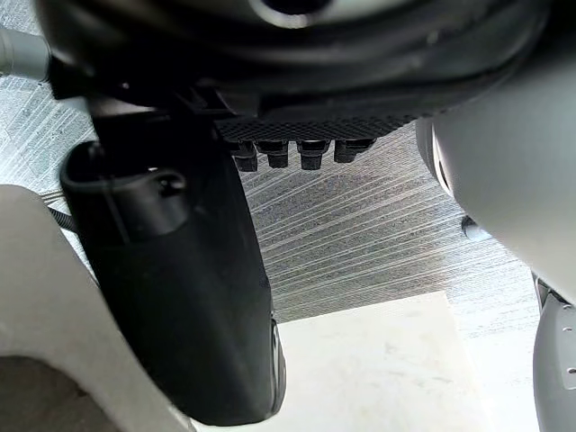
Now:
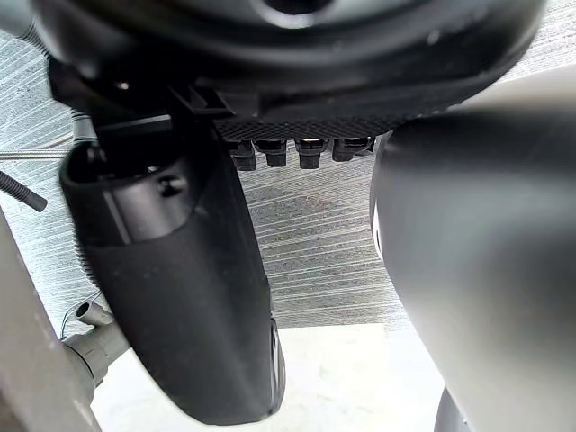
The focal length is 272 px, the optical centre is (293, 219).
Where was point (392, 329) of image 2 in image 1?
[456, 295]
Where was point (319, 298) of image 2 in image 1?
[370, 275]
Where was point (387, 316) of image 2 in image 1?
[447, 282]
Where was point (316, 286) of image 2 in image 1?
[365, 264]
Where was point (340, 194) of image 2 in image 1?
[373, 165]
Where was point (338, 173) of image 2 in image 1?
hidden
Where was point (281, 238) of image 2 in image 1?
[319, 222]
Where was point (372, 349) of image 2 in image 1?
[437, 318]
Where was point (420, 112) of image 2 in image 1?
on the gripper
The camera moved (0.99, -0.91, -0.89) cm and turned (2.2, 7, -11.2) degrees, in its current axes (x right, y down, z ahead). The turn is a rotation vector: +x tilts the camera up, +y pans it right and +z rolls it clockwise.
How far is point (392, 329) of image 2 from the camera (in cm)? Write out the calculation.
Match in image 1: (456, 295)
Lens distortion: small
Corrected for the turn = (456, 295) rotated by (-2.2, -7, 11.2) degrees = (398, 327)
Parallax in x = 398 - 392 = 6 px, too small to triangulate
Depth by eye ~ 70.1 cm
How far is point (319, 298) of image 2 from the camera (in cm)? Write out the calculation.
Match in image 1: (370, 275)
Lens distortion: small
Corrected for the turn = (370, 275) rotated by (-2.2, -7, 11.2) degrees = (323, 295)
Parallax in x = 323 - 319 = 4 px, too small to triangulate
Depth by eye ~ 72.3 cm
